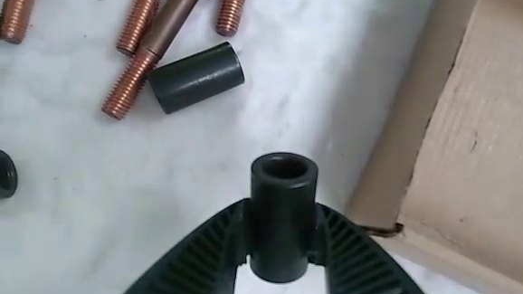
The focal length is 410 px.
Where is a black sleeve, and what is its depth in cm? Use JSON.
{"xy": [283, 200], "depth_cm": 11.2}
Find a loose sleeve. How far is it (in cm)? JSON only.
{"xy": [196, 78], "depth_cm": 16.1}
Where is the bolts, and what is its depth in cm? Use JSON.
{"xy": [166, 23], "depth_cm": 16.6}
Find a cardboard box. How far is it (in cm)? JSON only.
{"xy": [507, 136], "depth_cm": 18.8}
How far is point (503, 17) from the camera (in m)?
0.20
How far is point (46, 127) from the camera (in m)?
0.16
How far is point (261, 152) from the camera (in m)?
0.17
